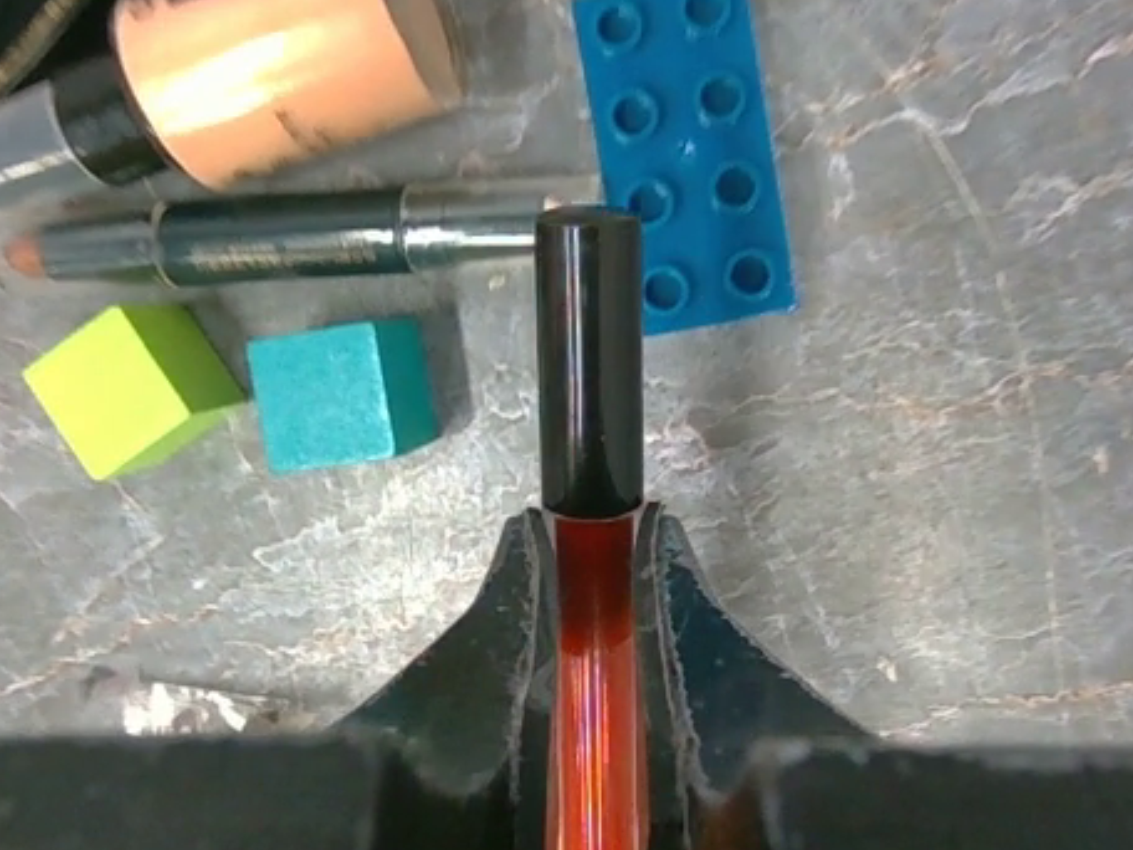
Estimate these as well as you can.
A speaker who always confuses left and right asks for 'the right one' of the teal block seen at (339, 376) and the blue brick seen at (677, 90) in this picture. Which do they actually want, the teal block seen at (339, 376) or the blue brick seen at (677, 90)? the teal block
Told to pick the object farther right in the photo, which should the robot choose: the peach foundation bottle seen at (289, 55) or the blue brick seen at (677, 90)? the blue brick
